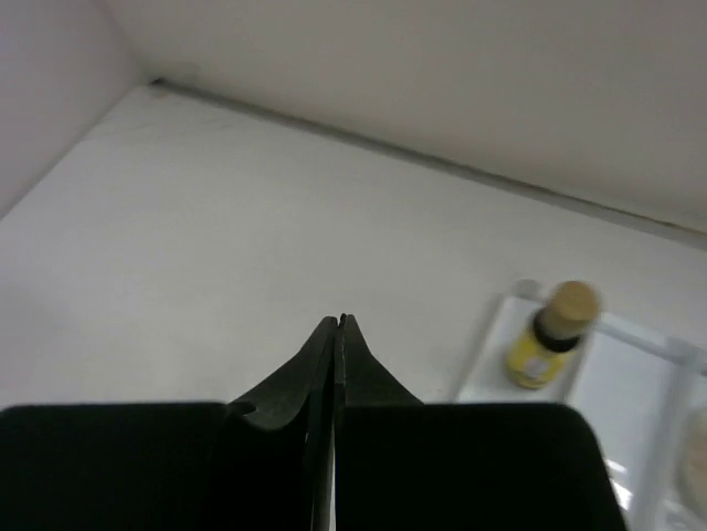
By how much should the gripper move forward to bring its tips level with the yellow bottle?
Still 7.4 cm.

